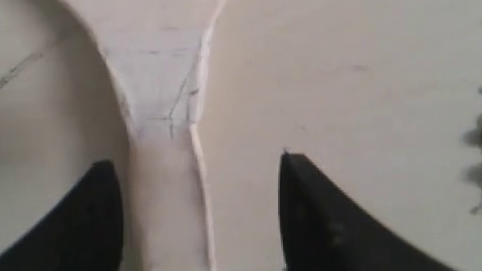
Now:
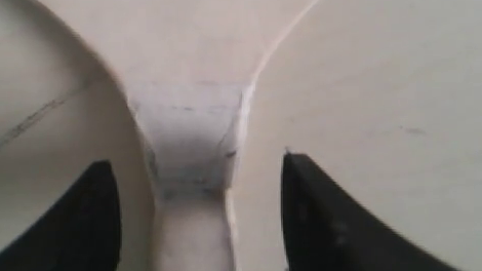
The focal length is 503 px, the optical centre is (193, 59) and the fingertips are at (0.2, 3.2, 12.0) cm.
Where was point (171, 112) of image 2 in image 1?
[139, 56]
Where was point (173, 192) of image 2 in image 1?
[145, 128]
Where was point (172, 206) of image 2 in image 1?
[144, 141]
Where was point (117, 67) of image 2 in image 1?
[89, 17]
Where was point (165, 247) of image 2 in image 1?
[140, 179]
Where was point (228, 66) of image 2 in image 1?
[187, 12]
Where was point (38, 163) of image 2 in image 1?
[22, 112]
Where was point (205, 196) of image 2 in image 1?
[173, 131]
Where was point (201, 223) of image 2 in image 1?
[171, 155]
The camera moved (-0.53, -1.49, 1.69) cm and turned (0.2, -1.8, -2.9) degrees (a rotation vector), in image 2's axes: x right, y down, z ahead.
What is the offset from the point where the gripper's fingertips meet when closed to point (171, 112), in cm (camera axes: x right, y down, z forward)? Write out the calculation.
Same point in image 1: (139, 56)
Lens distortion: small
Corrected for the turn = (139, 56) rotated by (-0.2, 1.8, 2.9) degrees = (155, 55)
Disparity in y = 55 - 112 = -57 px
Pixels from centre = 55 - 59 = -4 px
Depth = (focal length * move down - pixels from centre * move ahead) / disparity = (503 * (-1.49) - (-4) * 1.69) / (-57) = (-749.47 - (-6.76)) / (-57) = -742.71 / (-57) = 13.0 cm
Right of the camera = (x - centre x) * depth / focal length = (171 - 193) * 13.0 / 503 = -0.6 cm
Down from the camera = (y - centre y) * depth / focal length = (112 - 59) * 13.0 / 503 = 1.4 cm
From the fingertips = (right, down, depth) - fingertips = (-0.6, 1.4, 13.0) - (0.2, 3.2, 12.0) = (-0.8, -1.8, 1.0) cm
Between the fingers? no
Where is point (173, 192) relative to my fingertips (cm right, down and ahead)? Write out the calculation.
Same point in image 1: (145, 128)
Lens distortion: small
Corrected for the turn = (145, 128) rotated by (-0.2, 1.8, 2.9) degrees = (157, 127)
Disparity in y = 127 - 192 = -65 px
Pixels from centre = 127 - 59 = 68 px
Depth = (focal length * move down - pixels from centre * move ahead) / disparity = (503 * (-1.49) - 68 * 1.69) / (-65) = (-749.47 - 114.92) / (-65) = -864.39 / (-65) = 13.3 cm
Right of the camera = (x - centre x) * depth / focal length = (173 - 193) * 13.3 / 503 = -0.5 cm
Down from the camera = (y - centre y) * depth / focal length = (192 - 59) * 13.3 / 503 = 3.5 cm
From the fingertips = (right, down, depth) - fingertips = (-0.5, 3.5, 13.3) - (0.2, 3.2, 12.0) = (-0.7, 0.3, 1.3) cm
Between the fingers? maybe
